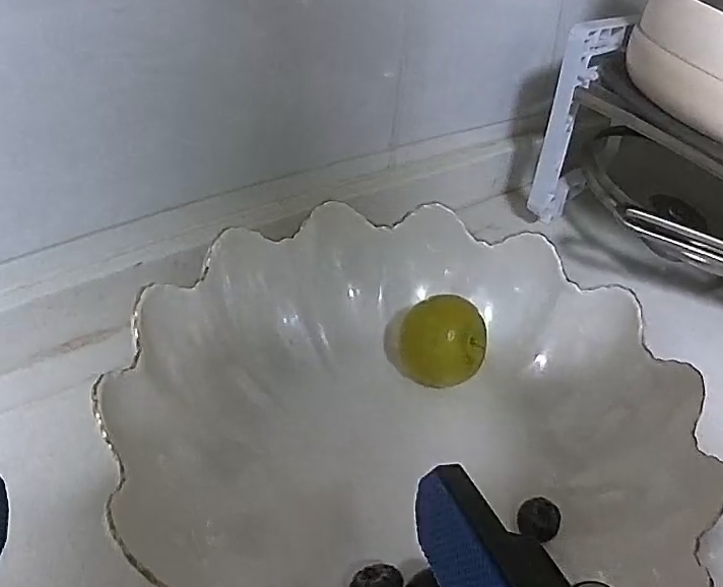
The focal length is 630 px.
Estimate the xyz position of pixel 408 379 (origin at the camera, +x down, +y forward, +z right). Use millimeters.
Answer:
(47, 341, 27)

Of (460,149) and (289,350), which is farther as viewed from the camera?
(460,149)

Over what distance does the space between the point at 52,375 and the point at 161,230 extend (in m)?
0.11

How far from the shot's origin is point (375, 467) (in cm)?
29.9

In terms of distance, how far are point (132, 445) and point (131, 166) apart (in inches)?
6.32

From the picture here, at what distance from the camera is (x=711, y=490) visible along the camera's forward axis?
24.0 cm

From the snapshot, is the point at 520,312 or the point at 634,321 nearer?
the point at 634,321

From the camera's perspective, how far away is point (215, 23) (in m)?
0.30

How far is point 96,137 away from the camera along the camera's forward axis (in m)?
0.29

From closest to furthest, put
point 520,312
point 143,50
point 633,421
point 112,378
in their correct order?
point 112,378
point 143,50
point 633,421
point 520,312

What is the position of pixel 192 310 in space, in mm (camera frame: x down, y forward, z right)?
(8, 294, -82)

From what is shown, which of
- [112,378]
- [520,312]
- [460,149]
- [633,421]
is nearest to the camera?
[112,378]

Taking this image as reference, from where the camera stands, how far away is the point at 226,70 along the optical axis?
321 mm

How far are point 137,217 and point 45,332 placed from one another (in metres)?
0.09

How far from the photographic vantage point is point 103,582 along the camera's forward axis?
23.4 centimetres

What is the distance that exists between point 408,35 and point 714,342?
1.038ft

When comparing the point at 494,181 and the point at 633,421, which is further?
the point at 494,181

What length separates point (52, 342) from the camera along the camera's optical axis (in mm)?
325

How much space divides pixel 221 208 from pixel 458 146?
0.21m

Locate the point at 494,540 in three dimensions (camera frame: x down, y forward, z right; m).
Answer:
(0.037, 0.090, 0.022)

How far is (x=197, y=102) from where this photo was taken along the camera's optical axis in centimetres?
32.0

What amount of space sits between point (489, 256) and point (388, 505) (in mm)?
155

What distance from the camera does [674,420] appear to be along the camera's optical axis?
0.929 feet
